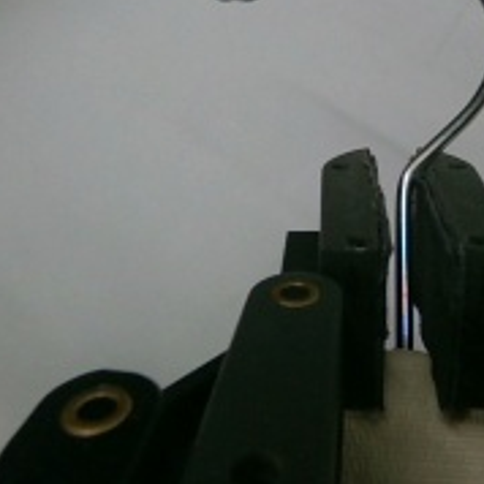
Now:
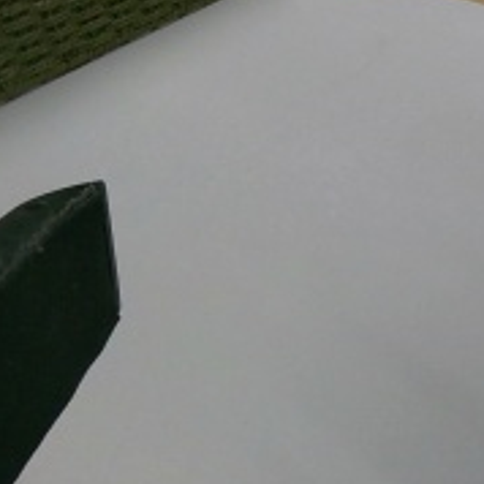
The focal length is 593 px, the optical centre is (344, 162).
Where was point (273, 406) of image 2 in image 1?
out of view
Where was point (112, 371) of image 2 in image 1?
out of view
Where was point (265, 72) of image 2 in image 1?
[234, 42]
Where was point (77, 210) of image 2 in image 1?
on the gripper
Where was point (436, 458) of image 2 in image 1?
out of view
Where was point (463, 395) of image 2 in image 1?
out of view
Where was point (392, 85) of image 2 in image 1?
out of view
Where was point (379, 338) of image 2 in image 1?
out of view
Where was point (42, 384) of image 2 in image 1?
on the gripper
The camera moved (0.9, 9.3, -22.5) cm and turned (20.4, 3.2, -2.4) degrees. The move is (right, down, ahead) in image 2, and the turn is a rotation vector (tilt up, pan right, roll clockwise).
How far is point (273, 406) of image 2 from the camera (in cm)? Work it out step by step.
In image 1: out of view, so can't triangulate
Depth by eye ≈ 22.3 cm
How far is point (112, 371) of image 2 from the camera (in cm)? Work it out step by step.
In image 1: out of view, so can't triangulate
Depth by eye ≈ 24.0 cm
